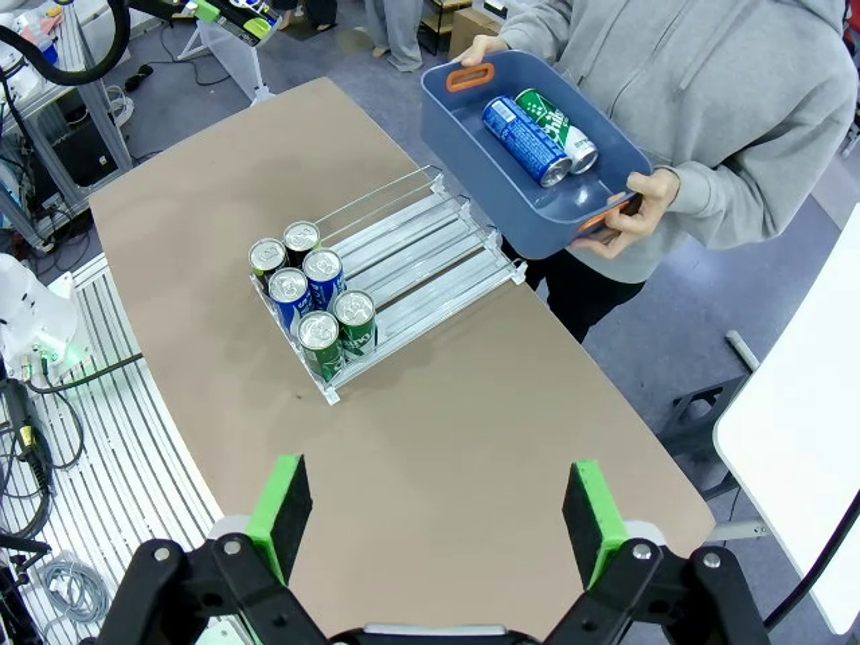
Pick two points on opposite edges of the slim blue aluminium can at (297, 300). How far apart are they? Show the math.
Physical span ≈ 4.3 cm
Opposite edges: (278, 305), (310, 297)
Apparent span = √((310 - 278)² + (305 - 297)²) = 33 px
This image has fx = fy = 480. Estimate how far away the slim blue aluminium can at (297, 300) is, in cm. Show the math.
Distance from the camera = focal length · physical span / apparent span = 480 · 4.3 / 33 = 62.5 cm
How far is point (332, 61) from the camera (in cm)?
227.9
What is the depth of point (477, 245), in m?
0.81
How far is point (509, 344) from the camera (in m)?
0.75
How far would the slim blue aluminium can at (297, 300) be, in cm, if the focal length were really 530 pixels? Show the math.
Distance from the camera = focal length · physical span / apparent span = 530 · 4.3 / 33 = 69.1 cm
